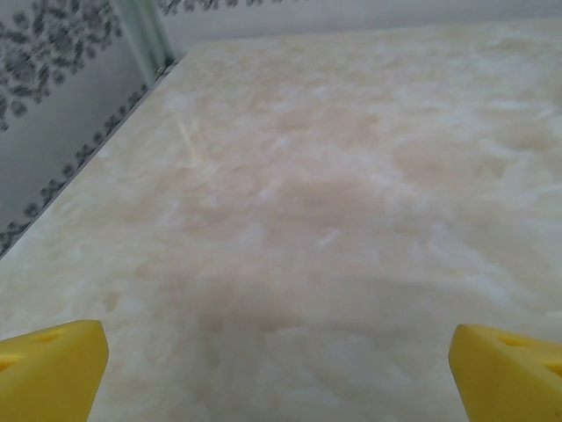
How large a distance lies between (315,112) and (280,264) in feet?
0.52

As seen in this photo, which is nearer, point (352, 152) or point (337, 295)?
point (337, 295)

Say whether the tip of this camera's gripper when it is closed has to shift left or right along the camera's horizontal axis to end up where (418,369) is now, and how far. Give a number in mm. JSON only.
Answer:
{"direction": "right", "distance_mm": 63}

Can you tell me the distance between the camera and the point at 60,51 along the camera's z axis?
35.7cm

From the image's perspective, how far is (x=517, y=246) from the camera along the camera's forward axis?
0.604 feet

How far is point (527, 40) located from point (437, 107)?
5.48 inches

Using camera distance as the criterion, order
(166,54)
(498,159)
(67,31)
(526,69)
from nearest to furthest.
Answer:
1. (498,159)
2. (526,69)
3. (67,31)
4. (166,54)

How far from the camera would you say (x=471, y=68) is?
0.31 m

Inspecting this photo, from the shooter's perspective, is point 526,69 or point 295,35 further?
point 295,35

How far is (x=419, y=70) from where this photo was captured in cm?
32.1

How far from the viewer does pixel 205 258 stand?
216mm

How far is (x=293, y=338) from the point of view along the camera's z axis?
172 millimetres

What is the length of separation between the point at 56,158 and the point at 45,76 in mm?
82

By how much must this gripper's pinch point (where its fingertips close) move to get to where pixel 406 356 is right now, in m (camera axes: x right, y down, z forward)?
(0.059, 0.031, 0.063)

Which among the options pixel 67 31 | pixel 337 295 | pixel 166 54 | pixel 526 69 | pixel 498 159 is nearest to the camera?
pixel 337 295

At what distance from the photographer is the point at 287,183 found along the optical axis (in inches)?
9.79

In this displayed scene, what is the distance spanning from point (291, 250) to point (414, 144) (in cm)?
12.6

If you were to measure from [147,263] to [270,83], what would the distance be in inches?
8.90

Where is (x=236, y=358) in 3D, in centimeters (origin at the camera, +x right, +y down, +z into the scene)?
(-1.9, 7.1, 17.0)

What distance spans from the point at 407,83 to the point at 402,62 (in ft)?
0.13

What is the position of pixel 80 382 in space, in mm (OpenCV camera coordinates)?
(-48, 41, 83)

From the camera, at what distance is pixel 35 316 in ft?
0.68

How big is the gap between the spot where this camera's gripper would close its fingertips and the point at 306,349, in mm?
81

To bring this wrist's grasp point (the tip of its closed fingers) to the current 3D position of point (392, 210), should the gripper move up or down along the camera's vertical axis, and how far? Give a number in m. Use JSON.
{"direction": "up", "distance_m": 0.036}

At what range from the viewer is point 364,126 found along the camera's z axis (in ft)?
0.91

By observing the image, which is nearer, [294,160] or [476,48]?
[294,160]

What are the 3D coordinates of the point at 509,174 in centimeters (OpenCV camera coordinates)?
(15.0, -2.5, 21.8)
